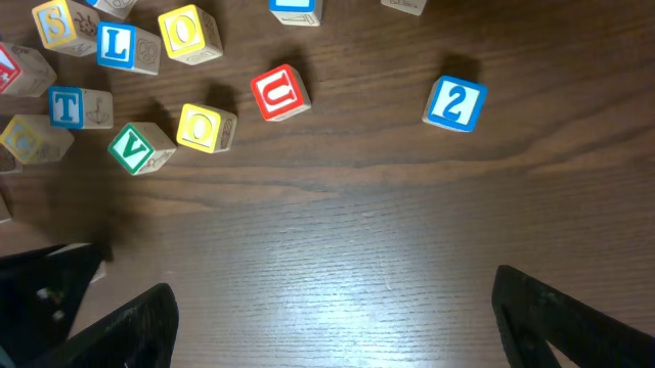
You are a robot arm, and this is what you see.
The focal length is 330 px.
Gust hitting the yellow block @ (57, 32) on its outward-facing side: would it move left or right in the photo?
=> right
Seen from the wrist camera, if the arm fetches the yellow block @ (57, 32) and brings it back to the gripper's starting point, is the trip out a move to the left?
=> yes
To reach the yellow cube @ (189, 30) from the image centre, should the gripper move away from or towards the image's right edge?
=> away from
